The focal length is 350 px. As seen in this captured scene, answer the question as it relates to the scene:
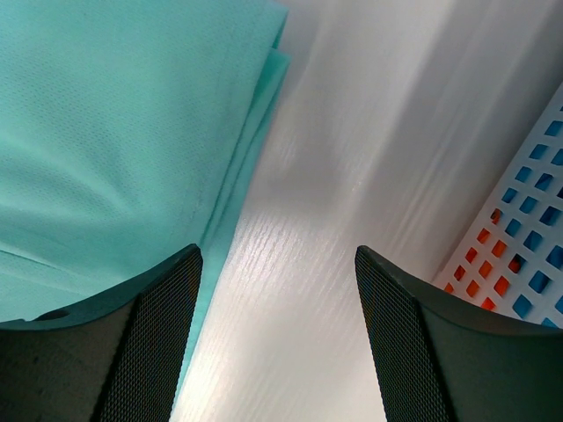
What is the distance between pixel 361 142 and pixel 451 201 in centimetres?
6.0

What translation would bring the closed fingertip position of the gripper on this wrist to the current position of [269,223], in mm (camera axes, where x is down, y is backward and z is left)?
(-12, -20, 4)

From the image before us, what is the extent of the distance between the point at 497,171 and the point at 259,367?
0.562 feet

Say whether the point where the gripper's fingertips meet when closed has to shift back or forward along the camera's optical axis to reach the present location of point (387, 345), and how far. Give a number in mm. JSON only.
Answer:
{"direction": "back", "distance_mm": 46}

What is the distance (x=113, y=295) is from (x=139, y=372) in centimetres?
2.0

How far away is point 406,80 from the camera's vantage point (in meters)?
0.150

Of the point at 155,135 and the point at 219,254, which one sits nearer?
the point at 155,135

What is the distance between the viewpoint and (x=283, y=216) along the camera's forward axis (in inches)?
6.66

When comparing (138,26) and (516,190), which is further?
(516,190)

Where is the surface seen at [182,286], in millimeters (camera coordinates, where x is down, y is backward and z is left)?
(27, -121, 35)

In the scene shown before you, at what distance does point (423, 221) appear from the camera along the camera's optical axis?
0.179 m

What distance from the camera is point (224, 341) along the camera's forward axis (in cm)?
19.6

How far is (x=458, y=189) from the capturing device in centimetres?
17.4

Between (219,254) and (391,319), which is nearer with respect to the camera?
(391,319)

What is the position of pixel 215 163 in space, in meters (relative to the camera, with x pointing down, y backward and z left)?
(-0.021, -0.155, 0.030)

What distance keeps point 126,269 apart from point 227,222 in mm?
55

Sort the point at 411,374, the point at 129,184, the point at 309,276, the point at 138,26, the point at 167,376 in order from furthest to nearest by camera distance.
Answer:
the point at 309,276 → the point at 129,184 → the point at 138,26 → the point at 167,376 → the point at 411,374

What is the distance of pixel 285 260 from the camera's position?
17.9 centimetres

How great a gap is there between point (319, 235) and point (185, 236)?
0.066m

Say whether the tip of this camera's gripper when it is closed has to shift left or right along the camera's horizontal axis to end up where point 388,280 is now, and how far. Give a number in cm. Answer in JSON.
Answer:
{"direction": "right", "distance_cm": 3.5}

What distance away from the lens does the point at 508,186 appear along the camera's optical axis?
162 mm

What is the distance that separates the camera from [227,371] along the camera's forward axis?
20.5cm

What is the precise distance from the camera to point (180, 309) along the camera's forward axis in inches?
4.68

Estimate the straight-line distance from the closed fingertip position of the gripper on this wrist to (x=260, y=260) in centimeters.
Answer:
3.1

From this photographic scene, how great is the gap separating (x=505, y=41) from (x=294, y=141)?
0.101m

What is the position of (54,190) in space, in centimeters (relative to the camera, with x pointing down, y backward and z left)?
(-0.9, -15.2, 10.1)

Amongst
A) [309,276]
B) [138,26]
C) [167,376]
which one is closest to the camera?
[167,376]
